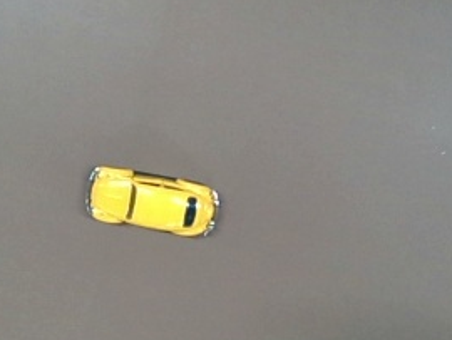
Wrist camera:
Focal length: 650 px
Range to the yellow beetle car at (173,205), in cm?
53.7 cm from the camera.
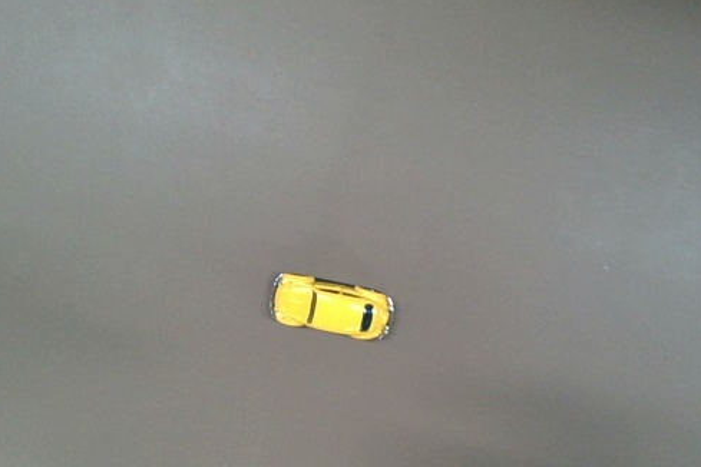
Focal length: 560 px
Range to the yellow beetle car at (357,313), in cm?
49.1 cm from the camera.
